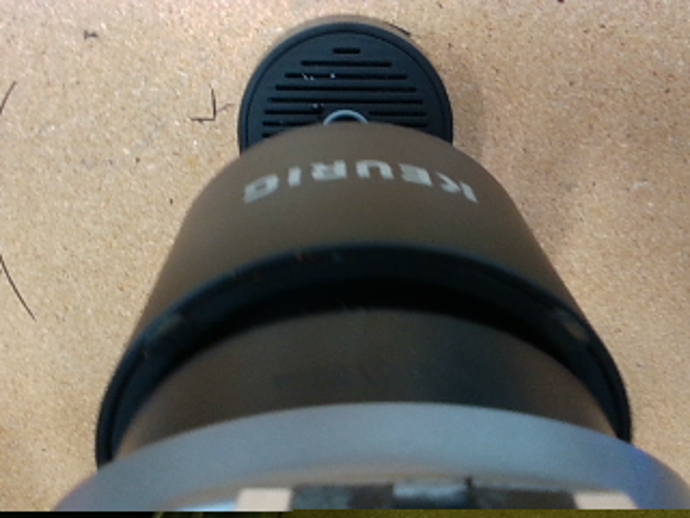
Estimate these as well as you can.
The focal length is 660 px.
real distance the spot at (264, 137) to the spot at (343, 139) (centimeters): 20.1
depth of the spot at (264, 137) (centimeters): 36.7
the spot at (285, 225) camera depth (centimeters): 13.4
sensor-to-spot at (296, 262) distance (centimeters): 12.4
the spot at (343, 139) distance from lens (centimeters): 17.4
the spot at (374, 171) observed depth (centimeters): 15.6
